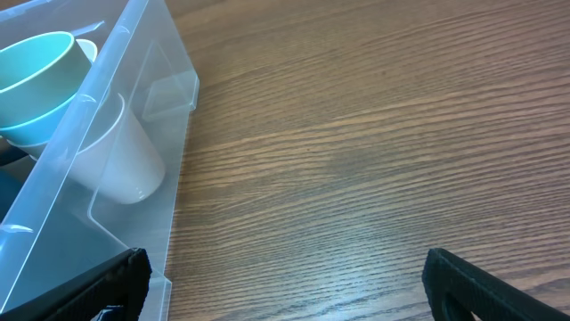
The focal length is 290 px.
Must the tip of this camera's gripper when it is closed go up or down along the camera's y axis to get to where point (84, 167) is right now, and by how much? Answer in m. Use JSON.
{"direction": "up", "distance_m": 0.031}

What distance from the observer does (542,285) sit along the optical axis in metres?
0.16

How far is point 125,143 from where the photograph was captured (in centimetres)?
20.0

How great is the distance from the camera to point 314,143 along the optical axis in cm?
27.0

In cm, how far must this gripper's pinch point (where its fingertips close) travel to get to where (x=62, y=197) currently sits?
11.3

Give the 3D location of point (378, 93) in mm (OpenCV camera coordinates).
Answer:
(96, -66, 290)

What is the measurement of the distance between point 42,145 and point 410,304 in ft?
0.84

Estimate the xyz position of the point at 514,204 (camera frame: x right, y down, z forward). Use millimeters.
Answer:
(157, 31, 194)

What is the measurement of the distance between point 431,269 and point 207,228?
0.619 ft

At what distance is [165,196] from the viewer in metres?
0.25

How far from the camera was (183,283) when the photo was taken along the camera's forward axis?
0.22m

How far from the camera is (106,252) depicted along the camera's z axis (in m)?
0.17

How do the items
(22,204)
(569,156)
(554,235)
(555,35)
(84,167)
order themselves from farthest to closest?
(555,35) > (569,156) > (554,235) > (84,167) > (22,204)

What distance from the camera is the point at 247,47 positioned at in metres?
0.41

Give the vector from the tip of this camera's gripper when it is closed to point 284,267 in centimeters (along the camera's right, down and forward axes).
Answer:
(0.2, 4.3, 11.2)

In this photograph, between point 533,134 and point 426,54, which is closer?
point 533,134

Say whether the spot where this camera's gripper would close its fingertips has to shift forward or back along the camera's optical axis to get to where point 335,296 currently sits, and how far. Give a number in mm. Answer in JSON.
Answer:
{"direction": "forward", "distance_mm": 93}

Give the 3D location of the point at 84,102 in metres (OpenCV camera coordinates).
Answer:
(-0.111, -0.032, 0.160)

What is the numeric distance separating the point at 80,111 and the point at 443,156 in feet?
0.82

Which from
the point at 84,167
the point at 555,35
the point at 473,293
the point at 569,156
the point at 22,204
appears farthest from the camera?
the point at 555,35

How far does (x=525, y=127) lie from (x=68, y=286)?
0.29m

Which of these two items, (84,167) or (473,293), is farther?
(84,167)

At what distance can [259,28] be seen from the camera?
0.43 m

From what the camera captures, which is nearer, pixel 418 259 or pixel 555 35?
pixel 418 259

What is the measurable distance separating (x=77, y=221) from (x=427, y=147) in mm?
246

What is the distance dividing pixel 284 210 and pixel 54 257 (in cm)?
14.9

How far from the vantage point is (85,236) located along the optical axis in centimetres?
15.1
